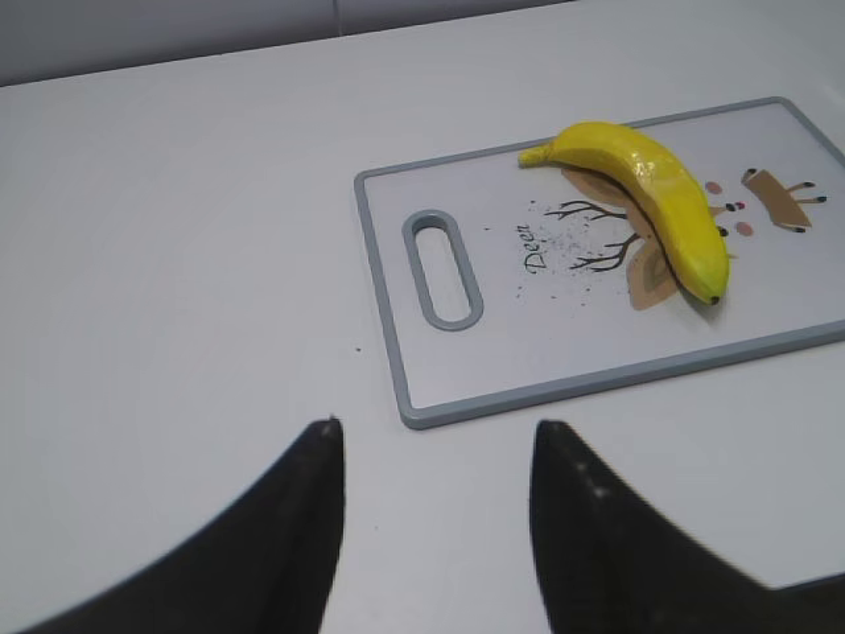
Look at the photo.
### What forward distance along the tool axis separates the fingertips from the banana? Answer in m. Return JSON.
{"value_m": 0.331}

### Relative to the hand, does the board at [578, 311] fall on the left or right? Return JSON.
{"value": "right"}

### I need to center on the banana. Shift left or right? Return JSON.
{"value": "right"}

